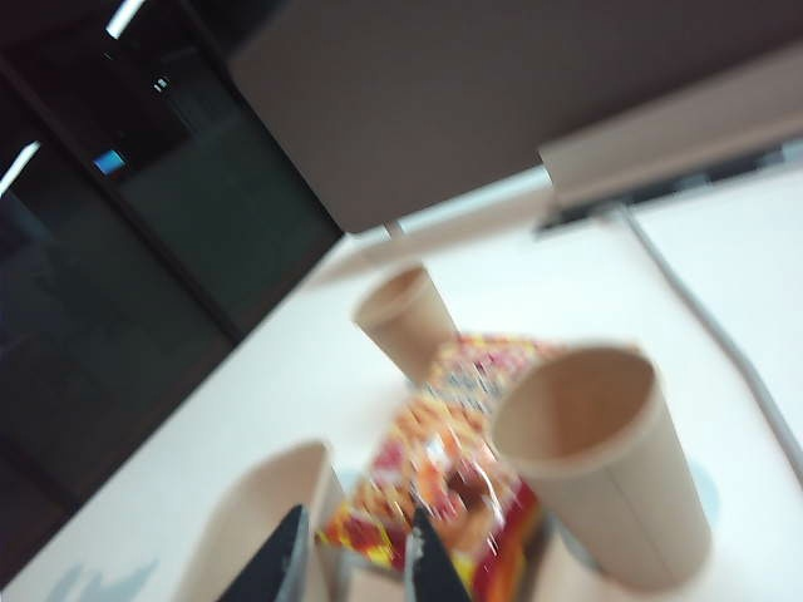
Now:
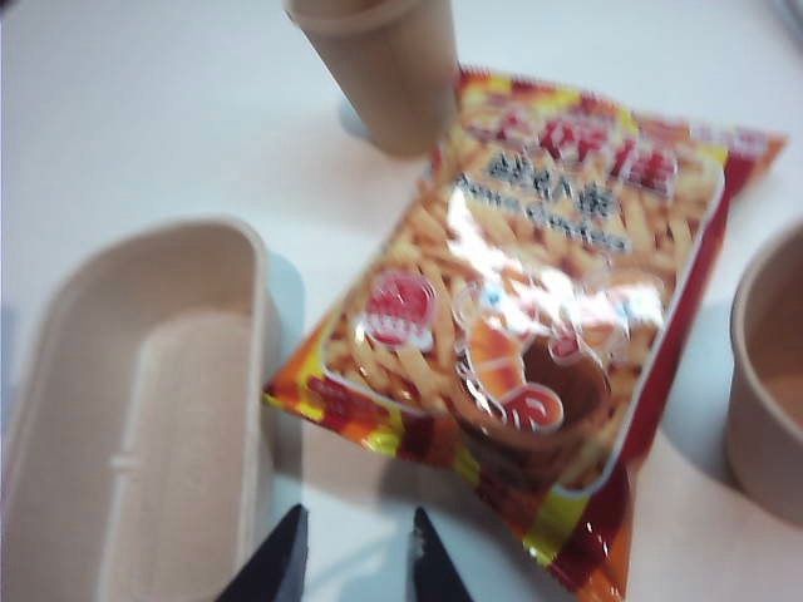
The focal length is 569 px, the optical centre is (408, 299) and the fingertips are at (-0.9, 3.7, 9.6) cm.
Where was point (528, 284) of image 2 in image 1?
[453, 439]
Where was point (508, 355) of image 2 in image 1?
[437, 479]
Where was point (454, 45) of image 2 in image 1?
[451, 321]
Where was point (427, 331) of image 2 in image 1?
[399, 473]
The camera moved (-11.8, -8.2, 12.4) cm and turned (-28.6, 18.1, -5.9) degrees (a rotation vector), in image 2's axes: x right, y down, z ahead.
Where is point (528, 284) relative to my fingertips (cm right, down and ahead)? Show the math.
Match in image 1: (453, 439)
Lens distortion: small
With the camera's turn undone = (453, 439) rotated by (28.6, -18.1, 5.9) degrees = (267, 141)
Parallax in x = 267 - 528 = -261 px
Pixels from centre = 267 - 408 = -141 px
Depth = (focal length × move right - pixels from centre × move ahead) / parallax = (569 × (-11.8) - (-141) × 12.4) / (-261) = (-6714.2 - (-1748.4)) / (-261) = -4965.8 / (-261) = 19.0 cm
Right of the camera = (x - centre x) × depth / focal length = (528 - 408) × 19.0 / 569 = 4.0 cm
Down from the camera = (y - centre y) × depth / focal length = (284 - 299) × 19.0 / 569 = -0.5 cm
From the fingertips = (right, down, depth) - fingertips = (4.0, -0.5, 19.0) - (-0.9, 3.7, 9.6) = (4.9, -4.2, 9.4) cm
Between the fingers? no
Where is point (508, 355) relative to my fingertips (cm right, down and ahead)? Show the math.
Match in image 1: (437, 479)
Lens distortion: small
With the camera's turn undone = (437, 479) rotated by (28.6, -18.1, 5.9) degrees = (248, 180)
Parallax in x = 248 - 508 = -260 px
Pixels from centre = 248 - 408 = -160 px
Depth = (focal length × move right - pixels from centre × move ahead) / parallax = (569 × (-11.8) - (-160) × 12.4) / (-260) = (-6714.2 - (-1984)) / (-260) = -4730.2 / (-260) = 18.2 cm
Right of the camera = (x - centre x) × depth / focal length = (508 - 408) × 18.2 / 569 = 3.2 cm
Down from the camera = (y - centre y) × depth / focal length = (355 - 299) × 18.2 / 569 = 1.8 cm
From the fingertips = (right, down, depth) - fingertips = (3.2, 1.8, 18.2) - (-0.9, 3.7, 9.6) = (4.1, -1.9, 8.6) cm
Between the fingers? no
